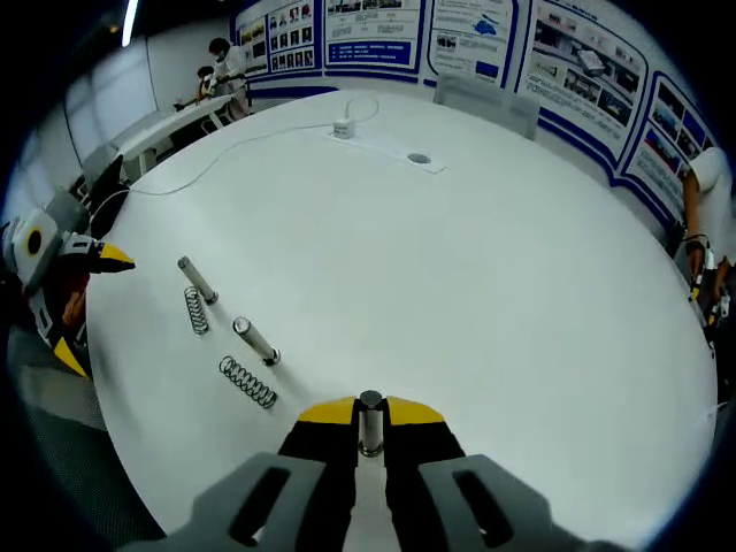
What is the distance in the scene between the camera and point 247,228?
10.29 inches

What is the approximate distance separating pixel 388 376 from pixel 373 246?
132 mm

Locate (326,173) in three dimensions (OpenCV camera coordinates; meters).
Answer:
(-0.071, -0.170, 0.337)

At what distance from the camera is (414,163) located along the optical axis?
36.5 cm

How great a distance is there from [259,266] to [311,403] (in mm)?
145

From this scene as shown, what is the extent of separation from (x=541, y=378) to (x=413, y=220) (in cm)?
21.9

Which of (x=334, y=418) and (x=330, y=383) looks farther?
(x=330, y=383)

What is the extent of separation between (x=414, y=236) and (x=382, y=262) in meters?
0.05

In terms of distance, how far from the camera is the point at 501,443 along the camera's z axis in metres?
0.14

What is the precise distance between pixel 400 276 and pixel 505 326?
0.11m

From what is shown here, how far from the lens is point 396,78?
1662 millimetres

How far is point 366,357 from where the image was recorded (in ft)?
0.59

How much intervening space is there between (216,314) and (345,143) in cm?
38.5

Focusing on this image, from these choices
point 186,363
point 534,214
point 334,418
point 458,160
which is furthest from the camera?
point 458,160

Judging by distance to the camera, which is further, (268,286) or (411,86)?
(411,86)

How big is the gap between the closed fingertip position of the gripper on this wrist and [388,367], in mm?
51

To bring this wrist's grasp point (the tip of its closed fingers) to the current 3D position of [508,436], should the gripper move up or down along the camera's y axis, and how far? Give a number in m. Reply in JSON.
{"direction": "down", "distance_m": 0.057}

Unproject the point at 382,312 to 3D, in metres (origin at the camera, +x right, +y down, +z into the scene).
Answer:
(0.008, 0.023, 0.203)

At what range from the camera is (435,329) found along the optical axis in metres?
0.20

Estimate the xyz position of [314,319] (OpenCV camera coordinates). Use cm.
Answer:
(-4.8, 2.9, 19.7)

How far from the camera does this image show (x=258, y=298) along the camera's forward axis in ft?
0.68

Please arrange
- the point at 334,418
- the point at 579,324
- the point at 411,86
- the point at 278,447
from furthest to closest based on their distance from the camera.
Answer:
the point at 411,86 > the point at 579,324 > the point at 278,447 > the point at 334,418

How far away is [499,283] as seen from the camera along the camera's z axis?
8.92 inches

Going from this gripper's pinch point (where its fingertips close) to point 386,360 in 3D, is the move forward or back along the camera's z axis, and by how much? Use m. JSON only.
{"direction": "forward", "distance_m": 0.053}

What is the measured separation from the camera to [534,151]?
0.53m

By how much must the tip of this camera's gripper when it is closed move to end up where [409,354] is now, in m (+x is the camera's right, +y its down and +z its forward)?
(0.025, -0.007, 0.056)
